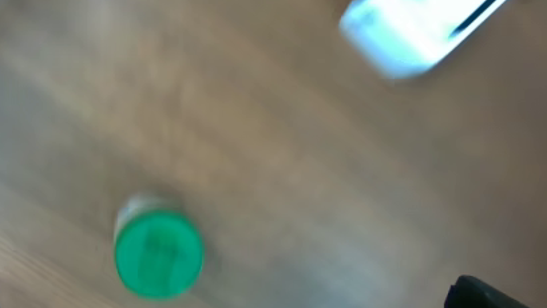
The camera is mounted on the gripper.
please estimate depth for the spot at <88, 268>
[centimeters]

37.2 cm or so.

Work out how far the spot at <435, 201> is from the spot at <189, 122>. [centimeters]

Approximately 27.6 cm.

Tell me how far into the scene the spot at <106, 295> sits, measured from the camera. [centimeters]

That's 37.9 cm.

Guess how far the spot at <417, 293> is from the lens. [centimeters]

That's 48.7 cm.

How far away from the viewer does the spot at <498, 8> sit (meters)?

0.485 m or so.

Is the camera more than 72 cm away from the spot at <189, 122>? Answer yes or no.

no

